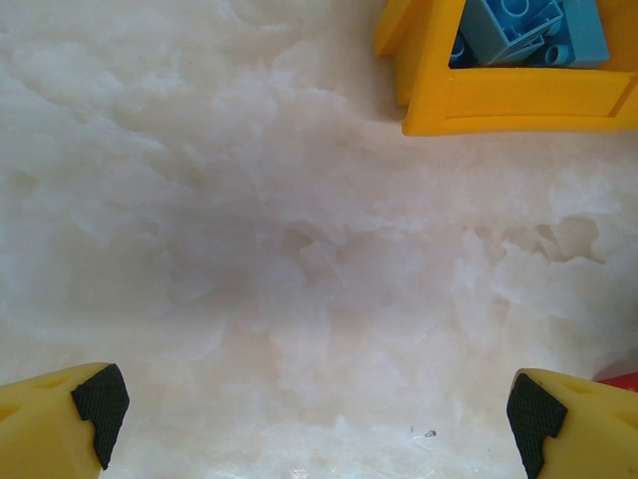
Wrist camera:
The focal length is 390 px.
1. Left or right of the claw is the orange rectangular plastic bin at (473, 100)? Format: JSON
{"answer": "right"}
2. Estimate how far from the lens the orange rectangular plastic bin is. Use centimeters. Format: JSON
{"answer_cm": 16.7}
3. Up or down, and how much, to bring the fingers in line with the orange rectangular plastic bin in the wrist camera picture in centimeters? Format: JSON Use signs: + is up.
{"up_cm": 5.3}
